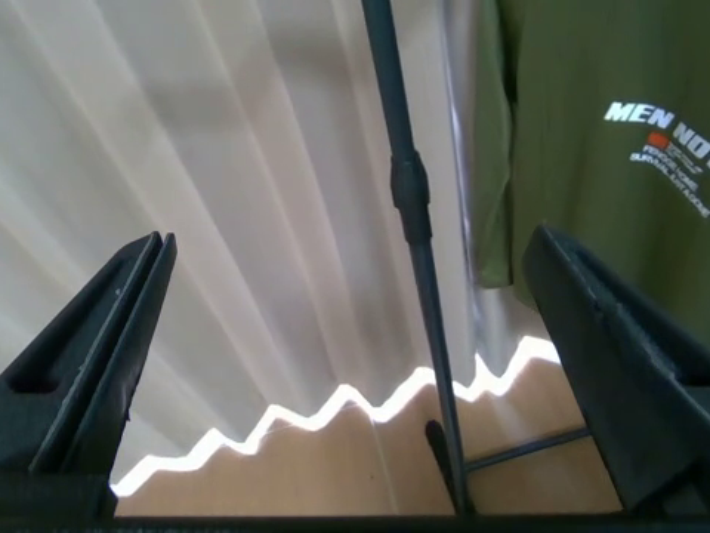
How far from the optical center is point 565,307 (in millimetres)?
188

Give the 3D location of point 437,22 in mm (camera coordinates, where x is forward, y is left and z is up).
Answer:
(572, -95, 287)

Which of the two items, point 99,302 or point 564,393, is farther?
point 564,393

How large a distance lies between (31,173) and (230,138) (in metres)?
0.26

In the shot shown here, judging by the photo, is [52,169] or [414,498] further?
[414,498]

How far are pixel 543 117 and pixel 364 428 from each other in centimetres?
78.7

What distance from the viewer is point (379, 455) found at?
43.00 inches

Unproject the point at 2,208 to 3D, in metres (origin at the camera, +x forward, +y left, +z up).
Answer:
(0.600, 0.475, 0.079)

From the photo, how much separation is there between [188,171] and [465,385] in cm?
80.5

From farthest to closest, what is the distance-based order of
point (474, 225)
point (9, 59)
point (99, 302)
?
point (474, 225) > point (9, 59) > point (99, 302)

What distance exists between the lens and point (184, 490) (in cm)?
112.2

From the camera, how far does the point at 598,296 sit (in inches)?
6.74

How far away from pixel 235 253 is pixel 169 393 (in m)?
0.38

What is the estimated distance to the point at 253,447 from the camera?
1.15 metres

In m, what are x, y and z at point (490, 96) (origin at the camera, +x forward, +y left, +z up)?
(0.662, -0.180, 0.228)

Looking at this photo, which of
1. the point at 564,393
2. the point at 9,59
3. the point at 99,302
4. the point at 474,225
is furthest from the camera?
the point at 564,393

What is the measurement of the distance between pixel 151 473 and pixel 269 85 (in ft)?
3.25

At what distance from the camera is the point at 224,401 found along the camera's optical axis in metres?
0.98

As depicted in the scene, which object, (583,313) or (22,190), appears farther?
(22,190)

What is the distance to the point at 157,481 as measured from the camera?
1146 millimetres

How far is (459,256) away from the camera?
0.85m

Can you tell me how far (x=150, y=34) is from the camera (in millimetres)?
507

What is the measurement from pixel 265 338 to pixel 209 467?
0.48m
